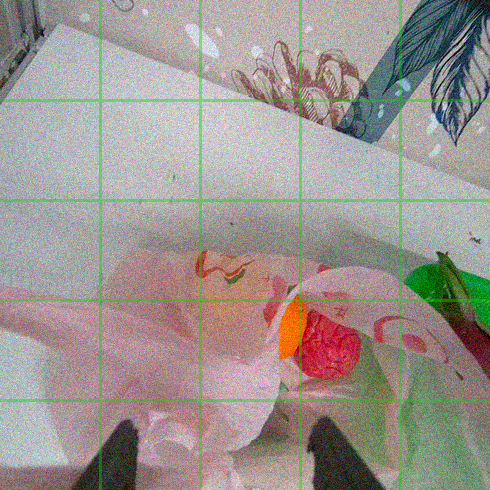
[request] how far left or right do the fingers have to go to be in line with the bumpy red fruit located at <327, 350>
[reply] 10.8 centimeters right
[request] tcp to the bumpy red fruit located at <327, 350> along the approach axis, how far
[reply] 20.1 centimeters
